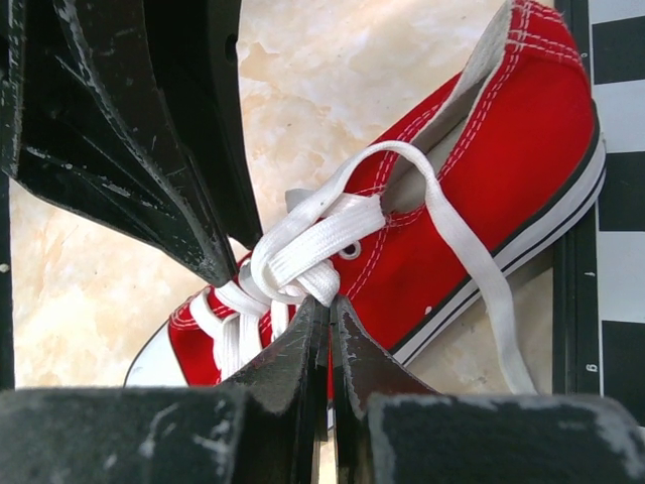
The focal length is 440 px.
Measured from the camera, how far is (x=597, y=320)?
6.19 inches

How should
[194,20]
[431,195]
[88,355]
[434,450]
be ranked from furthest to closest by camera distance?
[88,355] > [431,195] > [194,20] > [434,450]

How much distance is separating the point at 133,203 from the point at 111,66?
0.060 metres

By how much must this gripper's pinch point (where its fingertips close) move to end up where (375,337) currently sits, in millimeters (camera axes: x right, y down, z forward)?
(18, 15, 18)

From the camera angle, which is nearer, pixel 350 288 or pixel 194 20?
pixel 194 20

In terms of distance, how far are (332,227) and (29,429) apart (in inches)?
4.74

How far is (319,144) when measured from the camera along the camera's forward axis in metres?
0.267

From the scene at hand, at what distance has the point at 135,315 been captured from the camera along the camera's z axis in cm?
27.7

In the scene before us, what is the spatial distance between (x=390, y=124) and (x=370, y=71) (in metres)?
0.045

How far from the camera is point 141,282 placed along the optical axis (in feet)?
0.935

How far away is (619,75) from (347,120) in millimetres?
141

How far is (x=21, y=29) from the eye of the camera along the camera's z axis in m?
0.105

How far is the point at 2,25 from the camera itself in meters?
0.111

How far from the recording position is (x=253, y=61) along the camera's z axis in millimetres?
320

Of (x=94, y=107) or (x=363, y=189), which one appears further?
(x=363, y=189)

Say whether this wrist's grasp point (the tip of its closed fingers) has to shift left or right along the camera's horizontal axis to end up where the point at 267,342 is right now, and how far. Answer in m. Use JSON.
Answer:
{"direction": "left", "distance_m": 0.025}

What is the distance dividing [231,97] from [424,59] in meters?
0.155

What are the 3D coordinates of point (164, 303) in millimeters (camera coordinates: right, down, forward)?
(-97, 38, 271)

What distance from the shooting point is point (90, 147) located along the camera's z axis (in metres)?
0.144

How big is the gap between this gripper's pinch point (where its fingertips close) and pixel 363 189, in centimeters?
4.5

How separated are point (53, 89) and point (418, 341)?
0.489 feet

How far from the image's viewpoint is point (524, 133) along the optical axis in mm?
148

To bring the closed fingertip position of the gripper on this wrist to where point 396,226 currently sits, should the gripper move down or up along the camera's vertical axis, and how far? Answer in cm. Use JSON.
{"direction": "up", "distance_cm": 2.8}

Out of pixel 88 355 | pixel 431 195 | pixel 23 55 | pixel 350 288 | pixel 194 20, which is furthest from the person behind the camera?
pixel 88 355

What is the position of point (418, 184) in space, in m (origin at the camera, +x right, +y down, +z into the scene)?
(0.038, -0.023, 0.170)

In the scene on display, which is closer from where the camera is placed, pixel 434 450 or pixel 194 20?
pixel 434 450

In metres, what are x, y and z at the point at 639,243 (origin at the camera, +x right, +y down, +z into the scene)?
(0.122, 0.001, 0.160)
